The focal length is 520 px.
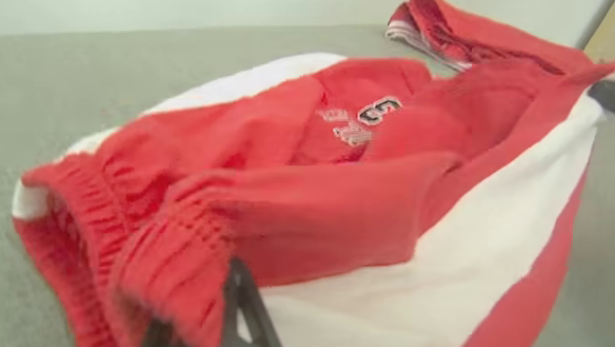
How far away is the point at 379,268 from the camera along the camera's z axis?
162mm

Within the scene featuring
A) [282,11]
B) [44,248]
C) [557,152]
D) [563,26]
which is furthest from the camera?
[563,26]

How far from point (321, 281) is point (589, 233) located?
10.74 inches

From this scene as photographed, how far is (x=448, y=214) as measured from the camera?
0.641 feet

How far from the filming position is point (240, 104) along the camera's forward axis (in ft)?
0.939

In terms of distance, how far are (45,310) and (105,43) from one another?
10.08 inches

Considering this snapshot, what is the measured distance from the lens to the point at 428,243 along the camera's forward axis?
0.180m

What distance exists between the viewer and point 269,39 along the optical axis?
0.474 m

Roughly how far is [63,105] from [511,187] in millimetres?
225

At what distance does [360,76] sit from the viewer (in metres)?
0.379

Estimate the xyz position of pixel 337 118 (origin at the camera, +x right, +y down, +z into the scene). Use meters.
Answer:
(0.017, -0.032, 0.331)

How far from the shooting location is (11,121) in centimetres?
24.6

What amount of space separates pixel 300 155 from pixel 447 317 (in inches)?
5.84

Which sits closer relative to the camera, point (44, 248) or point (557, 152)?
point (44, 248)

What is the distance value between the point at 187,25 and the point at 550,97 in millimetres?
470

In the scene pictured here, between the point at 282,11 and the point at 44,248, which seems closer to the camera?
the point at 44,248

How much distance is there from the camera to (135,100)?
301 millimetres

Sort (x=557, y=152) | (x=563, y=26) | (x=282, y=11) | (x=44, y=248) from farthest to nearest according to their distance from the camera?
(x=563, y=26) > (x=282, y=11) > (x=557, y=152) > (x=44, y=248)

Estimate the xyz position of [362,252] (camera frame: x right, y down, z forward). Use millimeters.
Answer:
(16, 23, 150)

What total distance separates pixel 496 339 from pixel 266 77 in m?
0.225

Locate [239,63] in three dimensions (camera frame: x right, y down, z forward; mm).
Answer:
(-52, -81, 399)

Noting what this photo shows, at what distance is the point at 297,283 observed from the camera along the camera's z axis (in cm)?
14.1

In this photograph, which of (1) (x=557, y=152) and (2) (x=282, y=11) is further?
(2) (x=282, y=11)
